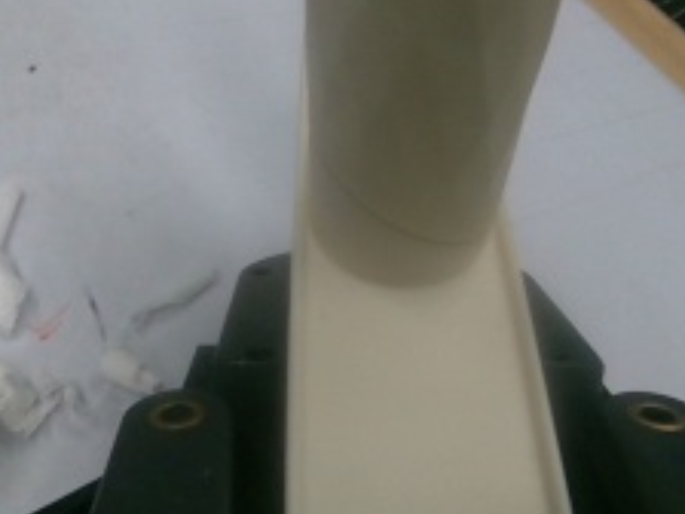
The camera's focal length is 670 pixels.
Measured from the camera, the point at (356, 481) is 71 mm away.
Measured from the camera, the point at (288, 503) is 69 mm away.
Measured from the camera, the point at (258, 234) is 192 mm away.
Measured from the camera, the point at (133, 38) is 228 mm away.
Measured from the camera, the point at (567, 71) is 300 mm away.
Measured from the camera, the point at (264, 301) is 96 mm away.
